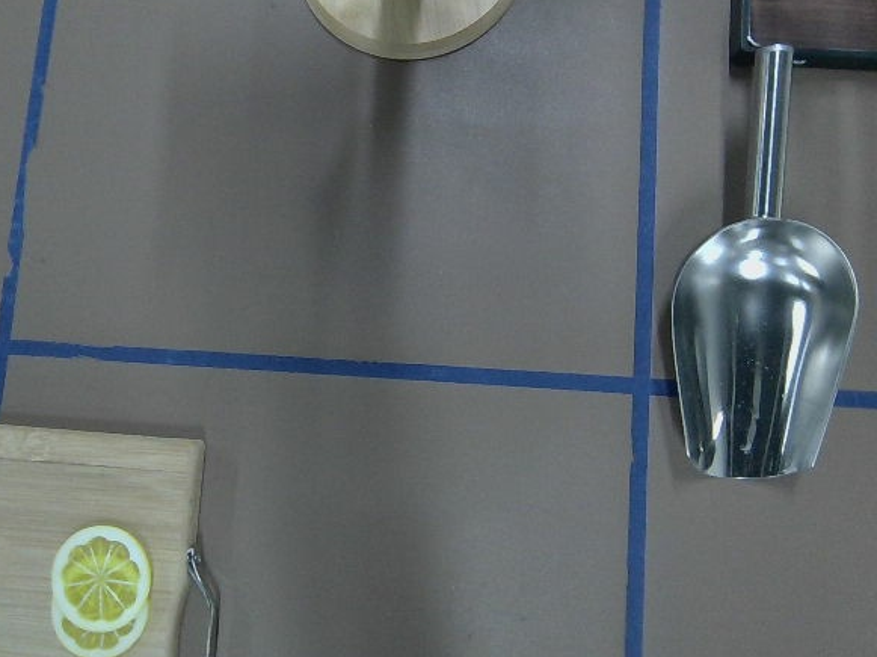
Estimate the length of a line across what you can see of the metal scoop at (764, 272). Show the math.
Real size ~ 23.6 cm
Edges: (764, 47), (764, 476)
Size in pixels = 476 - 47 = 429 px
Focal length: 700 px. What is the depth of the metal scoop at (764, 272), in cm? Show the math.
Depth = focal length * real size / size in pixels = 700 * 23.6 / 429 = 38.5 cm
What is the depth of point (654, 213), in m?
0.427
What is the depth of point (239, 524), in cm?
42.2
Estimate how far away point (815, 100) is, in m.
0.427
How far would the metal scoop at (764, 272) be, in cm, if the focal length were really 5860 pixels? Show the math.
Depth = focal length * real size / size in pixels = 5860 * 23.6 / 429 = 322.4 cm
